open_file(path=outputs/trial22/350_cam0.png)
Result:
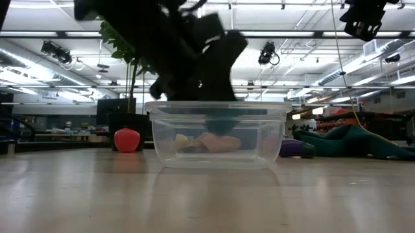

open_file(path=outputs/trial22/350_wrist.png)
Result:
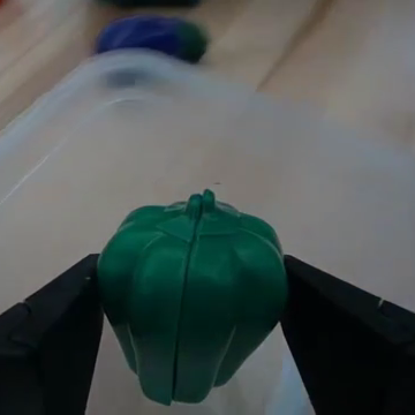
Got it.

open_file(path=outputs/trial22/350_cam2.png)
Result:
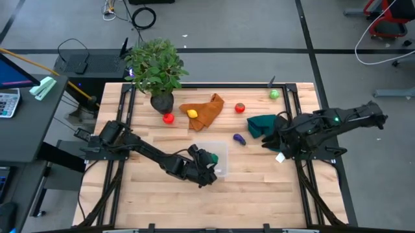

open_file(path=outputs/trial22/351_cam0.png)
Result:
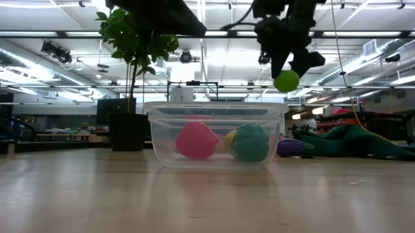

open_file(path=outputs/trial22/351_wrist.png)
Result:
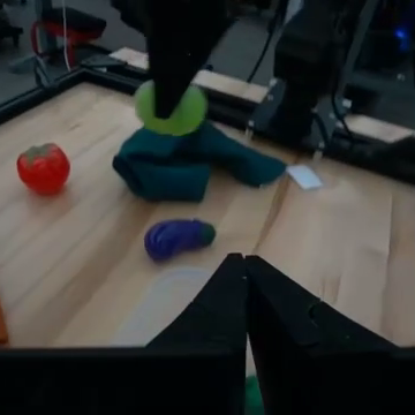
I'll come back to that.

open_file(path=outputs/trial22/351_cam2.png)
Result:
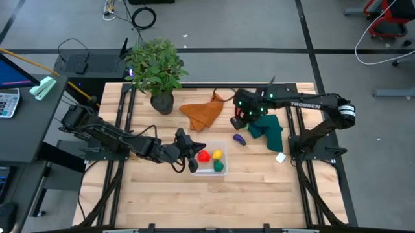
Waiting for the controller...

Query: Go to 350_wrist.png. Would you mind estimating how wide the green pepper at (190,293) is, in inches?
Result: 1.7
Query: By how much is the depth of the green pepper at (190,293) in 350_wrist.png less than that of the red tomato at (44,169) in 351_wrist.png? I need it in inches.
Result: 12.5
